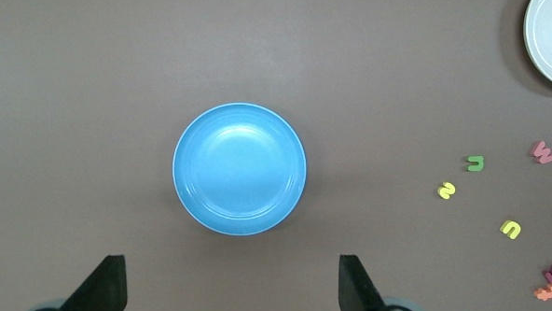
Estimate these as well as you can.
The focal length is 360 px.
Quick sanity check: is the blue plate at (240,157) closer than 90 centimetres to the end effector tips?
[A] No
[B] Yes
B
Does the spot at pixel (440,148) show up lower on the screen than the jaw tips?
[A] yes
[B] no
B
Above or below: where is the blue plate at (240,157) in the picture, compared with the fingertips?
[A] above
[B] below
A
